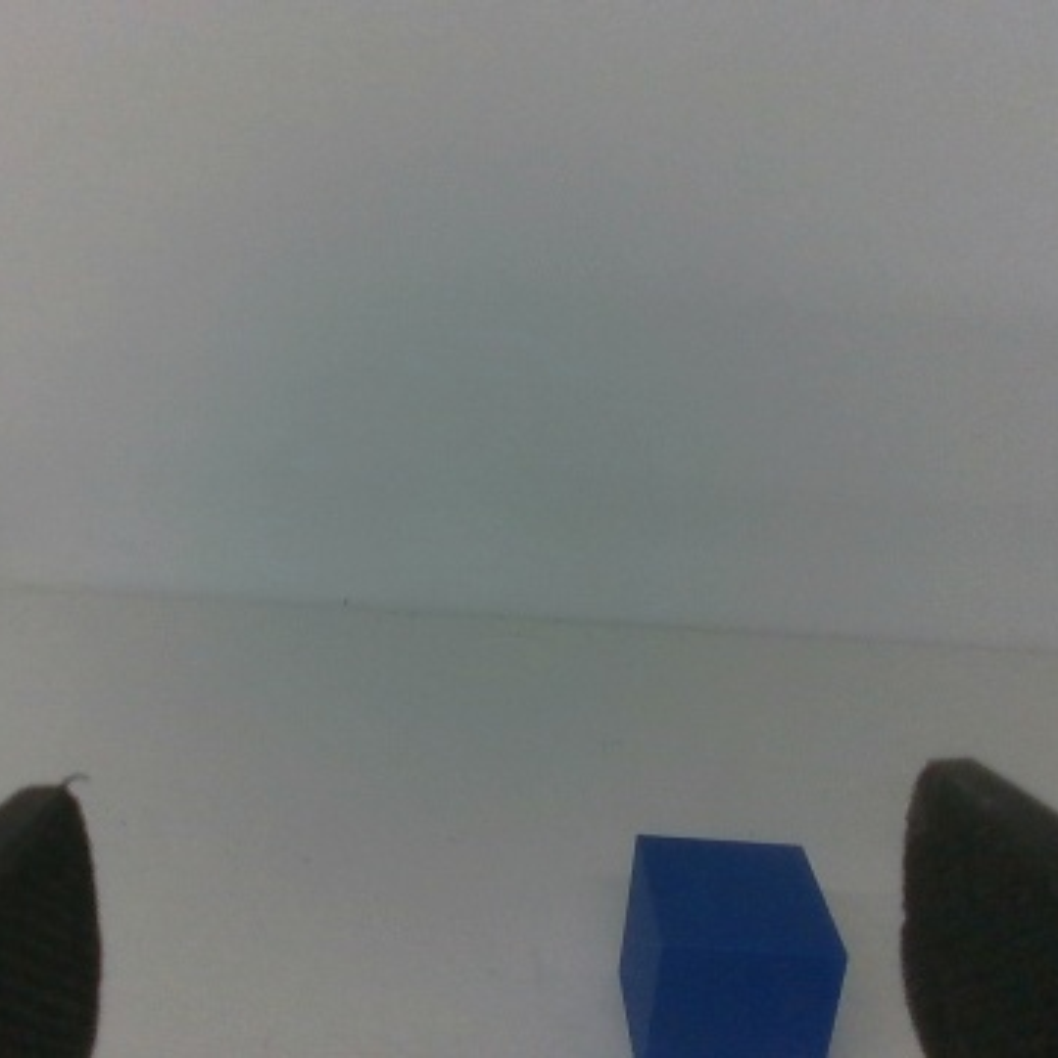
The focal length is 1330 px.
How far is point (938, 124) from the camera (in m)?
0.564
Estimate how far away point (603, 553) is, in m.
0.643
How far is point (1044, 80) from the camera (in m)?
0.556
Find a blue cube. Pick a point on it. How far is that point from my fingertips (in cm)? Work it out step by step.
Where the fingertips would meet: pixel (498, 876), depth ≈ 11.9 cm
Blue cube: pixel (733, 959), depth ≈ 35.0 cm
Forward = object depth − fingertip depth = 35.0 − 11.9 = 23.1 cm
Right of the fingertips ≈ 6.9 cm
Down from the fingertips ≈ 8.2 cm
Total distance = √(forward² + right² + down²) = √(23.1² + 6.9² + 8.2²) = 25.5 cm
